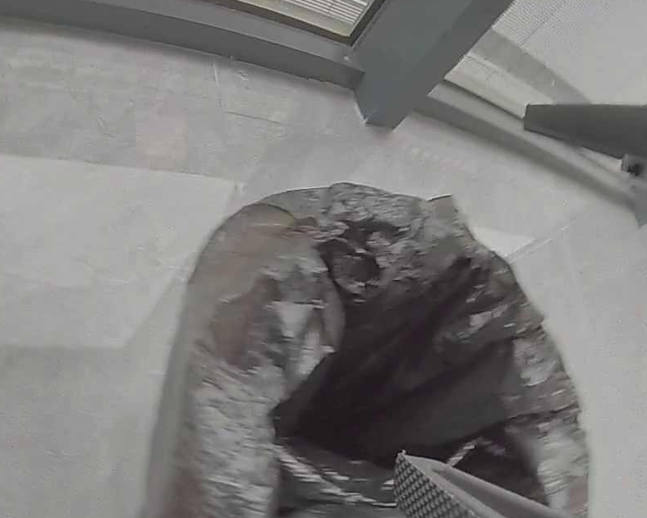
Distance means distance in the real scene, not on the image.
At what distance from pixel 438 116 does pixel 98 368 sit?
2.422ft

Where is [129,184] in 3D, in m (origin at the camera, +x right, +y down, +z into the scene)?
(-0.186, -0.074, 0.381)

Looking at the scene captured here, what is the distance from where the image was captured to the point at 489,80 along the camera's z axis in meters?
0.898

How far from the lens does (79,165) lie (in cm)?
35.6

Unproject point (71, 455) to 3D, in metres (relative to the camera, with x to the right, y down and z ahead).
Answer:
(-0.175, 0.148, 0.254)

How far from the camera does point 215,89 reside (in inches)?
20.32

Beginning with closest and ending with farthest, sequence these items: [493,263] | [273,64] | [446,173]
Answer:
[493,263], [273,64], [446,173]

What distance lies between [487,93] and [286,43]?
535 mm

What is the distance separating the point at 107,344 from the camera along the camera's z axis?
30.6 cm

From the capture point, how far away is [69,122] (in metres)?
0.369

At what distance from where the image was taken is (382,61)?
623 mm

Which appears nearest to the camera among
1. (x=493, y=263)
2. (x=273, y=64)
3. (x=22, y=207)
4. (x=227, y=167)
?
(x=493, y=263)

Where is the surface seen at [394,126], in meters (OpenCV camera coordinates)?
(0.122, -0.213, 0.699)

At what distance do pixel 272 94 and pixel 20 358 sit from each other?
47.1 centimetres

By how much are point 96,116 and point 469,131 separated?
733mm

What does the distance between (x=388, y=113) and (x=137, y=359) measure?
0.527m

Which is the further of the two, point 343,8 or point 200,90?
point 343,8

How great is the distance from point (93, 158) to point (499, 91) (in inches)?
34.95

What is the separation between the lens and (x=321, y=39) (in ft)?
2.127

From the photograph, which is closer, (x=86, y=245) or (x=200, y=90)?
(x=86, y=245)

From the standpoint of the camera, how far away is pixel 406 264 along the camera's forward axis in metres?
0.219

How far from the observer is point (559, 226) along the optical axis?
0.985m

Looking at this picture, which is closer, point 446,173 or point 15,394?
point 15,394
